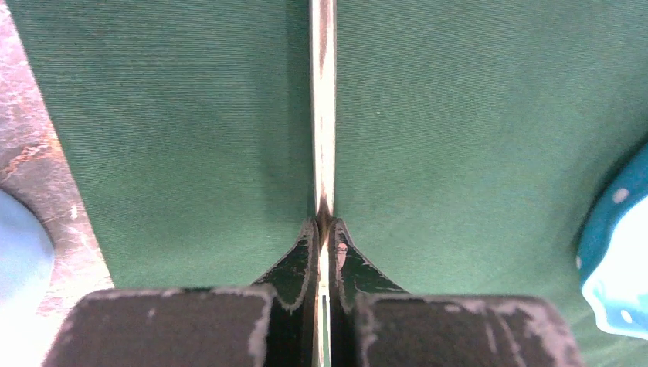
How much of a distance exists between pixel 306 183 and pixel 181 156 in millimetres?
49

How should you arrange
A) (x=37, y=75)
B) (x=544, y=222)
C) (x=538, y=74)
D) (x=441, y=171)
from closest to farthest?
(x=37, y=75) < (x=538, y=74) < (x=441, y=171) < (x=544, y=222)

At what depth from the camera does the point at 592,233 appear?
165 millimetres

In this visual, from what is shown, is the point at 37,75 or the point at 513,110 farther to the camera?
the point at 513,110

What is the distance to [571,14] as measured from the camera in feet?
0.370

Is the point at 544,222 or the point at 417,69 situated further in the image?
the point at 544,222

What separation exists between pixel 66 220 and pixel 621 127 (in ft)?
0.800

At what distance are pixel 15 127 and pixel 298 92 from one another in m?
0.101

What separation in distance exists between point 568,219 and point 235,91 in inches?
6.94

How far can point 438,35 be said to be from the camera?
11.2 centimetres

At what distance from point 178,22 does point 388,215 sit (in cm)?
11.2

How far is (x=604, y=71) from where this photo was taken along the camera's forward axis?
12.7 centimetres

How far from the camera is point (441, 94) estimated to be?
0.409ft

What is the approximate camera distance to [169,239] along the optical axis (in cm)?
14.5

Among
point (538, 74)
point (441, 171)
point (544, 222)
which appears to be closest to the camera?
point (538, 74)

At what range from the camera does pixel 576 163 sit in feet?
0.495

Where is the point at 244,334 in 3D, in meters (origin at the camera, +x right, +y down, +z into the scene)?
(-0.007, 0.014, 0.031)

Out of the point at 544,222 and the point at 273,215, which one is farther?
the point at 544,222

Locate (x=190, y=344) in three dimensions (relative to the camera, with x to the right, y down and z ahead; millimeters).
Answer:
(-12, 15, 31)

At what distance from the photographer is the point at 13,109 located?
11.6cm

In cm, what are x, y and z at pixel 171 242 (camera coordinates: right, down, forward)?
(-6.6, 2.6, 14.6)

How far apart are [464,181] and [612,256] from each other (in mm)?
84

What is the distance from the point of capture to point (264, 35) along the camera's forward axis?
4.15 inches
